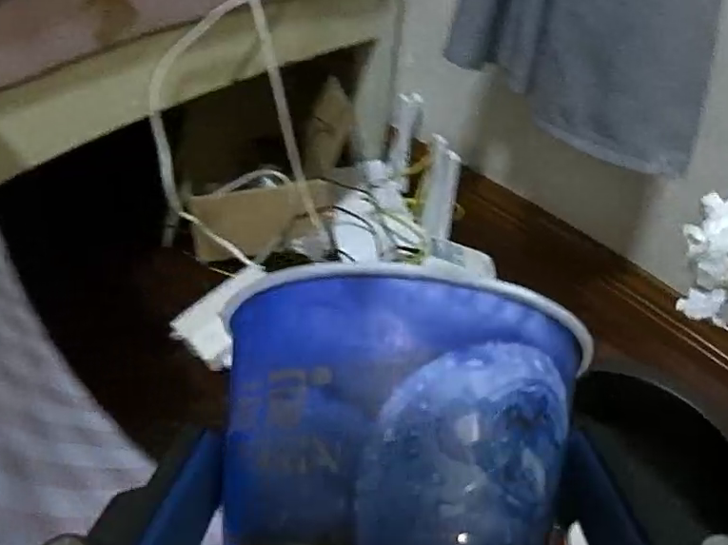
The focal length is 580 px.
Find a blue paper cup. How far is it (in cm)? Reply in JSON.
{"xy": [401, 424], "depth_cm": 9.1}
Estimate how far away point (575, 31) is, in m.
0.489
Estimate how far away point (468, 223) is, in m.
0.929
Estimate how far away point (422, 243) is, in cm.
82.6
